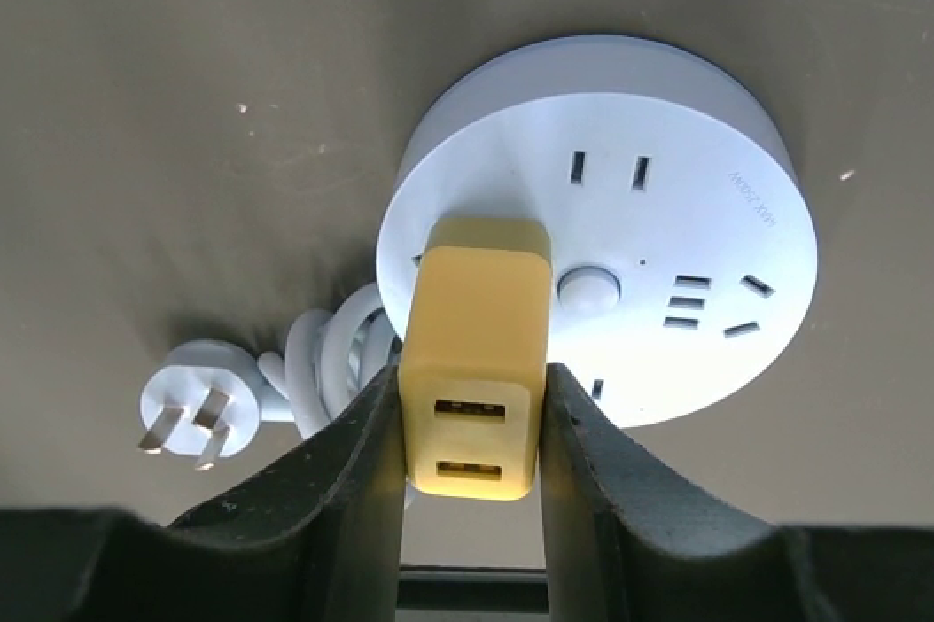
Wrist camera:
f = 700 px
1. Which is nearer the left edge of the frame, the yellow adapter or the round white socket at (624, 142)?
the yellow adapter
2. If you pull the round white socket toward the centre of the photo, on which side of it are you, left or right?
left
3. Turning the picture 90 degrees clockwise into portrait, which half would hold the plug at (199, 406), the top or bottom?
top
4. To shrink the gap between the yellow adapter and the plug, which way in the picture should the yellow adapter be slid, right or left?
left
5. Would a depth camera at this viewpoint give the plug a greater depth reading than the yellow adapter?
yes
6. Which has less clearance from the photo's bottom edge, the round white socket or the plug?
the plug
